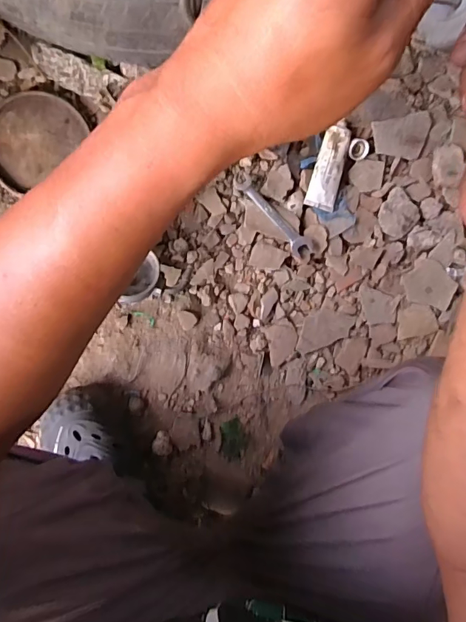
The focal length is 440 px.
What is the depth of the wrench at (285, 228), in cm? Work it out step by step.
Edges: (235, 179), (310, 257)
True size across the view: about 15.7 cm
Size in pixels = sqrt((310 - 235)^2 + (257 - 179)^2) = 108 px
Distance = focal length * true size / size in pixels = 440 * 15.7 / 108 = 64.0 cm
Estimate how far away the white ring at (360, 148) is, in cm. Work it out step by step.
Edges: (358, 138), (358, 161)
True size across the view: about 3.4 cm
Size in pixels = 161 - 138 = 23 px
Distance = focal length * true size / size in pixels = 440 * 3.4 / 23 = 65.0 cm
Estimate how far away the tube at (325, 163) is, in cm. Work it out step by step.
Edges: (343, 123), (317, 208)
True size across the view: about 12.7 cm
Size in pixels = sqrt((343 - 317)^2 + (208 - 123)^2) = 89 px
Distance = focal length * true size / size in pixels = 440 * 12.7 / 89 = 62.8 cm
